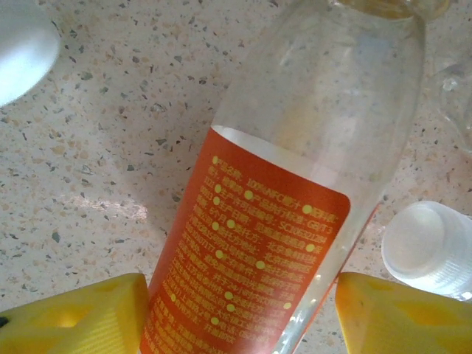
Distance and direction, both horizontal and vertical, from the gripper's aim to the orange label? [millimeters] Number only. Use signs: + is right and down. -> 3, -30
